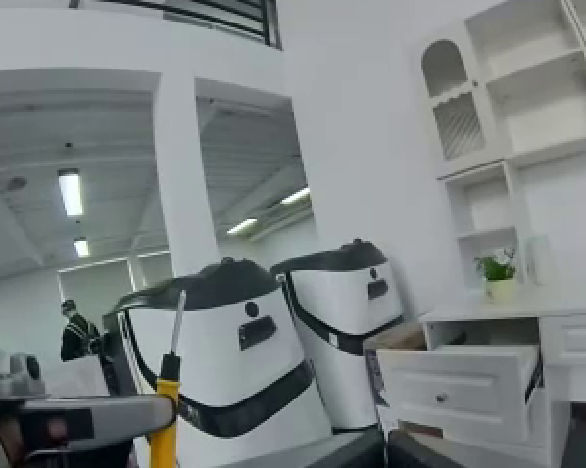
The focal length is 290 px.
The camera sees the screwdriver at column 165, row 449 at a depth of 0.184 m.
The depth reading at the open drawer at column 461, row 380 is 0.517 m.
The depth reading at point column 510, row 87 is 0.961 m.
